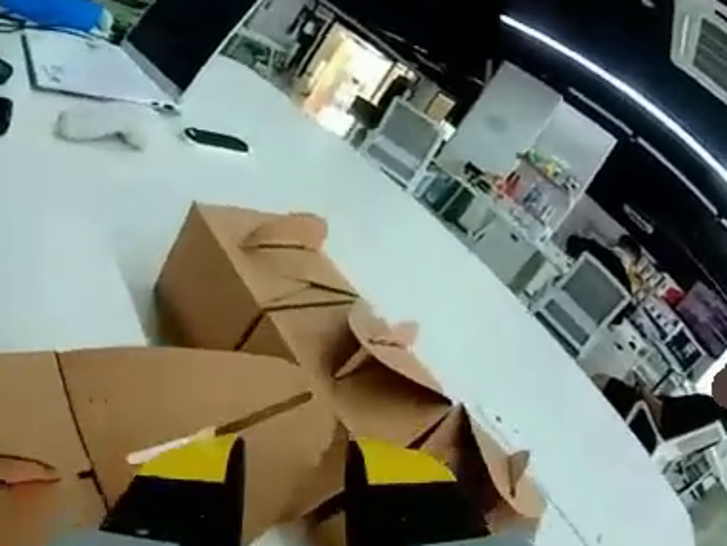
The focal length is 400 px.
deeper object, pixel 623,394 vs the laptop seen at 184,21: pixel 623,394
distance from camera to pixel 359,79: 5.07 metres
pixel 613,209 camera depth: 4.81 metres
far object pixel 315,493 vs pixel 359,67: pixel 359,67
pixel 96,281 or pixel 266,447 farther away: pixel 96,281
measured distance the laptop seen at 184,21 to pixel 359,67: 5.01 metres
